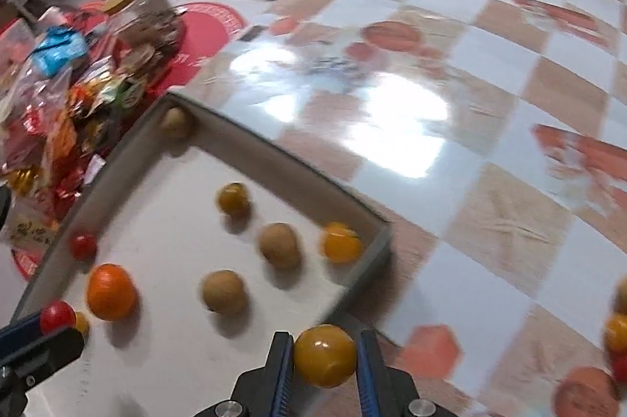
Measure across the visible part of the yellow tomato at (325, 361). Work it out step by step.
Physical span ≈ 2.2 cm
Endpoints: (325, 324), (325, 388)
Span in the image = 388 - 324 = 64 px
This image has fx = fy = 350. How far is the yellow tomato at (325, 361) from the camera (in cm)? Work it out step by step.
Depth = focal length × physical span / span in the image = 350 × 2.2 / 64 = 12.0 cm
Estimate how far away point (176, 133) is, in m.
0.243
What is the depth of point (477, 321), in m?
0.174
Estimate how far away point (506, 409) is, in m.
0.156
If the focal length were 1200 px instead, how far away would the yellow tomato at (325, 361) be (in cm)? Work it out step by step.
Depth = focal length × physical span / span in the image = 1200 × 2.2 / 64 = 41.2 cm
